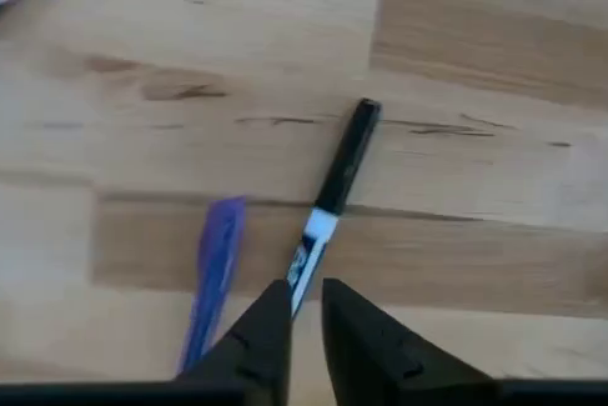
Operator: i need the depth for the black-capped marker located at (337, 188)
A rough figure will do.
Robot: about 16 cm
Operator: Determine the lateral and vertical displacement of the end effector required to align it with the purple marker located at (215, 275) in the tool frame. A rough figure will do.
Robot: left: 3 cm / down: 2 cm
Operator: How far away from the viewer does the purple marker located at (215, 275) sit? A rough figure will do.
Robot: about 17 cm
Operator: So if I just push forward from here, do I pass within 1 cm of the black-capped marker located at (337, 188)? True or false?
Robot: false
